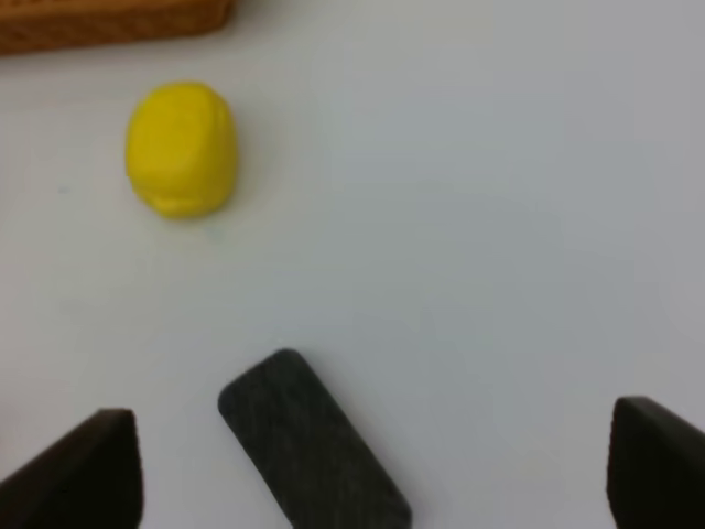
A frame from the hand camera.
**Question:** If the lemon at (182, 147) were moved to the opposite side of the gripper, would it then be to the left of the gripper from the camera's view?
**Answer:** No

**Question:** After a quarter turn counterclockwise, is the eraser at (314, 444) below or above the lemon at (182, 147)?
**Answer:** Above

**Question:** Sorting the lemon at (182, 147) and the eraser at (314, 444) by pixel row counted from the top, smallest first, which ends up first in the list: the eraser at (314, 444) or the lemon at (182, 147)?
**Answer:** The lemon

